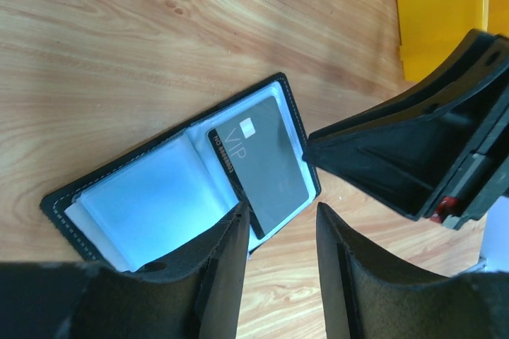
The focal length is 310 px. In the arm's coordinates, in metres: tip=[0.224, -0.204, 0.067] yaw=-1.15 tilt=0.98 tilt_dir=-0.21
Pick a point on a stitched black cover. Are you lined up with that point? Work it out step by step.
Stitched black cover: pixel (55, 203)
Going straight down, the gripper lands at: (226, 190)
Error right in the picture ≈ -0.085 m
Error up in the picture ≈ 0.004 m
Picture right, in the arm's axes = (cos(yaw), sin(yaw)) = (cos(-1.15), sin(-1.15)) = (0.408, -0.913)
Picture up, in the arm's axes = (-sin(yaw), cos(yaw)) = (0.913, 0.408)
Move = error right × picture right + error up × picture up = -0.085 × (0.408, -0.913) + 0.004 × (0.913, 0.408) = (-0.031, 0.079) m
Goal = tip + move = (0.224, -0.204) + (-0.031, 0.079) = (0.193, -0.125) m
Distance to move = √((-0.031)² + 0.079²) = 0.085 m
Lined up (within 0.02 m)? 0.085 ≥ 0.02, so no
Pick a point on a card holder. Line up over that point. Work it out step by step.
Card holder: pixel (240, 176)
Going straight down, the gripper lands at: (226, 190)
Error right in the picture ≈ 0.010 m
Error up in the picture ≈ 0.008 m
Picture right, in the arm's axes = (cos(yaw), sin(yaw)) = (cos(-1.15), sin(-1.15)) = (0.408, -0.913)
Picture up, in the arm's axes = (-sin(yaw), cos(yaw)) = (0.913, 0.408)
Move = error right × picture right + error up × picture up = 0.010 × (0.408, -0.913) + 0.008 × (0.913, 0.408) = (0.011, -0.006) m
Goal = tip + move = (0.224, -0.204) + (0.011, -0.006) = (0.235, -0.210) m
Distance to move = √(0.011² + (-0.006)²) = 0.013 m
Already lined up (within 0.02 m)? 0.013 < 0.02, so yes
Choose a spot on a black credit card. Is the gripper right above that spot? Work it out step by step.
Black credit card: pixel (249, 139)
Going straight down, the gripper lands at: (226, 190)
Error right in the picture ≈ 0.016 m
Error up in the picture ≈ 0.030 m
Picture right, in the arm's axes = (cos(yaw), sin(yaw)) = (cos(-1.15), sin(-1.15)) = (0.408, -0.913)
Picture up, in the arm's axes = (-sin(yaw), cos(yaw)) = (0.913, 0.408)
Move = error right × picture right + error up × picture up = 0.016 × (0.408, -0.913) + 0.030 × (0.913, 0.408) = (0.034, -0.002) m
Goal = tip + move = (0.224, -0.204) + (0.034, -0.002) = (0.258, -0.206) m
Distance to move = √(0.034² + (-0.002)²) = 0.034 m
Lined up (within 0.02 m)? 0.034 ≥ 0.02, so no
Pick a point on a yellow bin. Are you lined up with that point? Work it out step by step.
Yellow bin: pixel (436, 21)
Going straight down, the gripper lands at: (226, 190)
Error right in the picture ≈ 0.195 m
Error up in the picture ≈ 0.134 m
Picture right, in the arm's axes = (cos(yaw), sin(yaw)) = (cos(-1.15), sin(-1.15)) = (0.408, -0.913)
Picture up, in the arm's axes = (-sin(yaw), cos(yaw)) = (0.913, 0.408)
Move = error right × picture right + error up × picture up = 0.195 × (0.408, -0.913) + 0.134 × (0.913, 0.408) = (0.202, -0.123) m
Goal = tip + move = (0.224, -0.204) + (0.202, -0.123) = (0.426, -0.327) m
Distance to move = √(0.202² + (-0.123)²) = 0.237 m
Lined up (within 0.02 m)? 0.237 ≥ 0.02, so no
